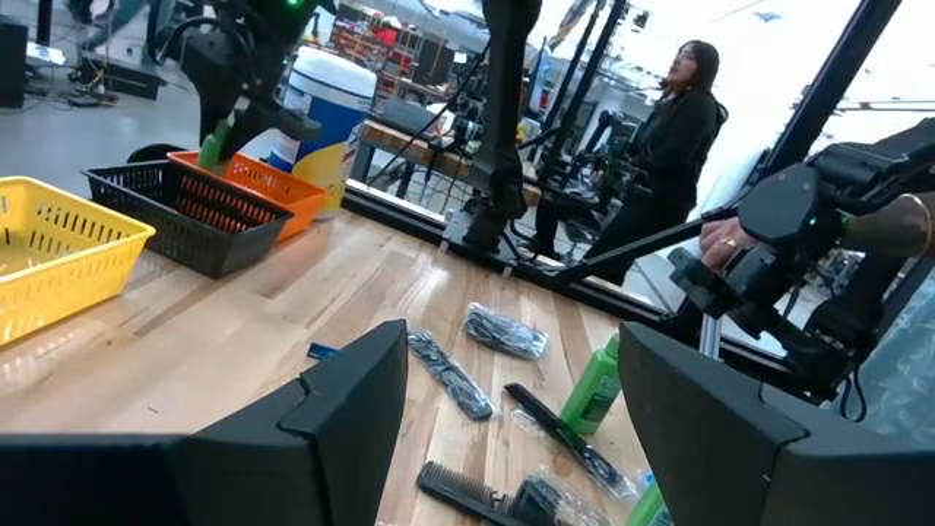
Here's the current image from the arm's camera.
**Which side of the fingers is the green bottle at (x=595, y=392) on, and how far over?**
Right 3.9 inches

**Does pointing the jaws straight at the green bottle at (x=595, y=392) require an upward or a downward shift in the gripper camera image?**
Down

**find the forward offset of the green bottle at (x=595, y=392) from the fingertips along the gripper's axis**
10.2 inches

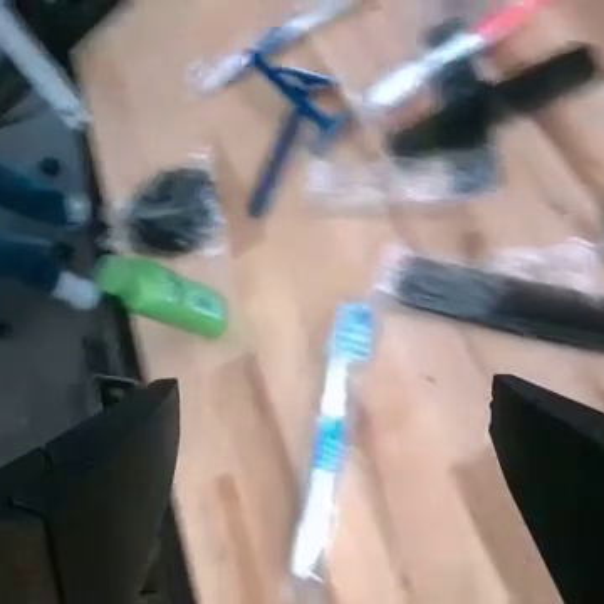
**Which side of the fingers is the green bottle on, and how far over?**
Left 3.5 inches

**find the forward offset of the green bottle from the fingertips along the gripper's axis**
8.7 inches

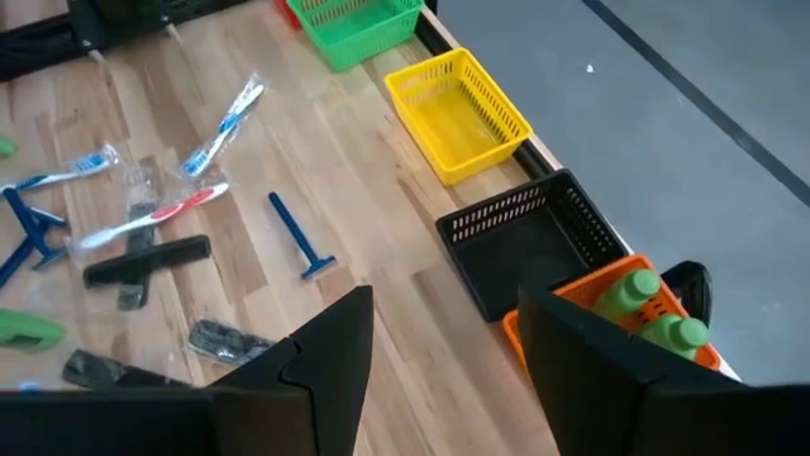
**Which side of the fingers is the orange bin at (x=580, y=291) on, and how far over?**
Right 5.7 inches

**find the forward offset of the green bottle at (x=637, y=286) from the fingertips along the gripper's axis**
7.5 inches

